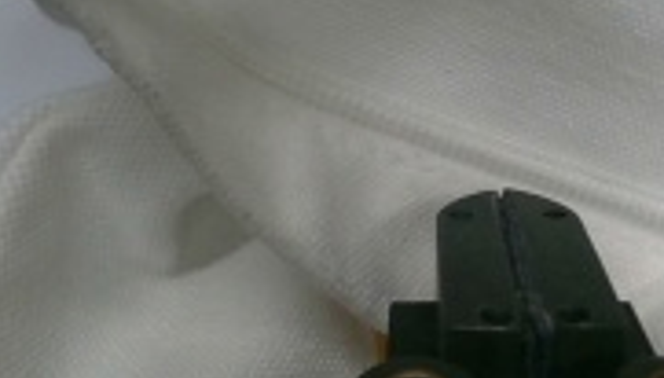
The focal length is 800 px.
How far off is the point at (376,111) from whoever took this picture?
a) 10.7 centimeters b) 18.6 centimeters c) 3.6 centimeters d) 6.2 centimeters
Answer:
a
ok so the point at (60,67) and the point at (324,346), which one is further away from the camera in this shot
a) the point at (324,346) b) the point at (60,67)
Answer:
b
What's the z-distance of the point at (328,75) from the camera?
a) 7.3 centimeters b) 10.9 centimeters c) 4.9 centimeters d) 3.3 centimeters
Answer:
b
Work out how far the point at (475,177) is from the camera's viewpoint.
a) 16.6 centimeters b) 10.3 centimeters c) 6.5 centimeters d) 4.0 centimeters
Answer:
b
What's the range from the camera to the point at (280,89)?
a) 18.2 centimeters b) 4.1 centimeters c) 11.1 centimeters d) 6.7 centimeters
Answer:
c
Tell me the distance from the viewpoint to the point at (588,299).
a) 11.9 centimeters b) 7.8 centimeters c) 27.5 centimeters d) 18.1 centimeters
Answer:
b
